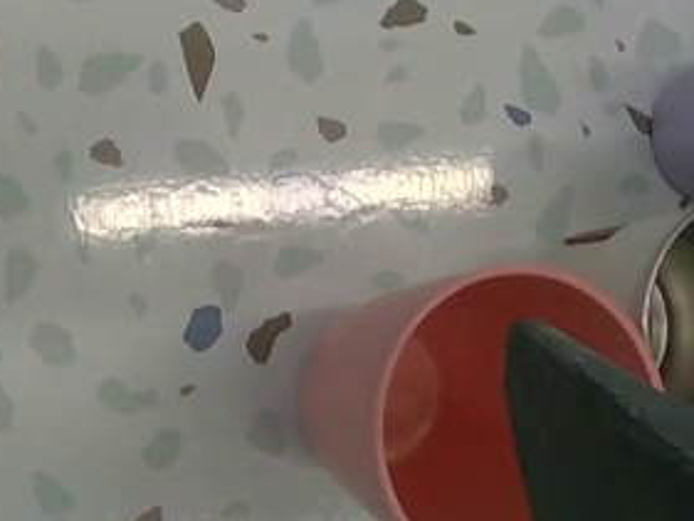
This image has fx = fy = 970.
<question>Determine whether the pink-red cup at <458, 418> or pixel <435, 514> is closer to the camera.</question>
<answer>Pretty sure it's pixel <435, 514>.</answer>
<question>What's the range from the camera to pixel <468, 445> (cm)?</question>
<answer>About 31.5 cm from the camera.</answer>
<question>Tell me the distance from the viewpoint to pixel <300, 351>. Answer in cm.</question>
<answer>It's 32.8 cm away.</answer>
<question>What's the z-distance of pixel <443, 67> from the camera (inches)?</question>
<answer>Somewhere near 13.8 in.</answer>
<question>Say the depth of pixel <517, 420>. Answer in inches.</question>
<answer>5.7 in from the camera.</answer>
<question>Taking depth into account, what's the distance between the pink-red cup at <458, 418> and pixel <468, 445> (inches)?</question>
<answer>approx 0.6 in</answer>
